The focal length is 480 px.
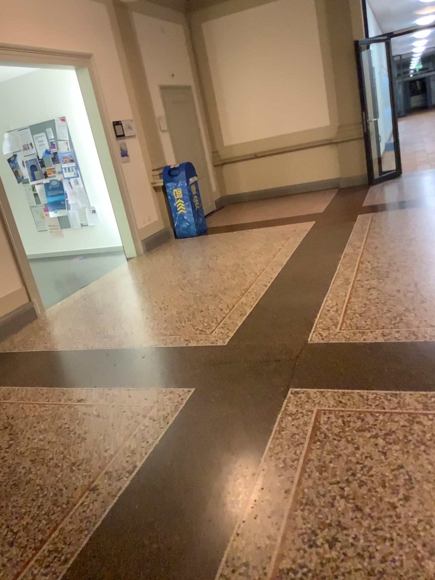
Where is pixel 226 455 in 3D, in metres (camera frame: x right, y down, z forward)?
(0.05, 0.78, 2.17)

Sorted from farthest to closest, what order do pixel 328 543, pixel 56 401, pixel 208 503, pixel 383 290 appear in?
pixel 383 290 > pixel 56 401 > pixel 208 503 > pixel 328 543

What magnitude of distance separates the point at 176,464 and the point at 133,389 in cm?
87

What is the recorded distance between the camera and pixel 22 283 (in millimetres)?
4738

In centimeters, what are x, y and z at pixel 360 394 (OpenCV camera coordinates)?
(72, 55, 240)

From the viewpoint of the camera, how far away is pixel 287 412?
93.5 inches

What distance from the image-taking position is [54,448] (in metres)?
2.51

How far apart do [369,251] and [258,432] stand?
2.85m

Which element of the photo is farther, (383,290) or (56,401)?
(383,290)

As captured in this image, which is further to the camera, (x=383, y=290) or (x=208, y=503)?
(x=383, y=290)

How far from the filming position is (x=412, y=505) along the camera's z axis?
1714mm

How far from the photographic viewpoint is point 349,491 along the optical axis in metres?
1.83

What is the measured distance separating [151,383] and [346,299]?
1.59 m

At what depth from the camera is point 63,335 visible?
13.6 feet

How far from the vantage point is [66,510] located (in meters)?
2.06

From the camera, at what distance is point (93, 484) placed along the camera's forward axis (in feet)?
7.14

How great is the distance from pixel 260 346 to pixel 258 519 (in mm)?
1460

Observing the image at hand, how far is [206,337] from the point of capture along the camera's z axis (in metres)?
3.50

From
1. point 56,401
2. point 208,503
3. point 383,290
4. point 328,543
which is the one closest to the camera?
point 328,543

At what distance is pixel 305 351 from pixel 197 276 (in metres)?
2.19

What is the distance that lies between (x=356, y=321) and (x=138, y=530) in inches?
77.0

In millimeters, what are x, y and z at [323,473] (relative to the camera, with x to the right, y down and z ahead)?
(437, 771, 1949)

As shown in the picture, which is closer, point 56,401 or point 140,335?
point 56,401
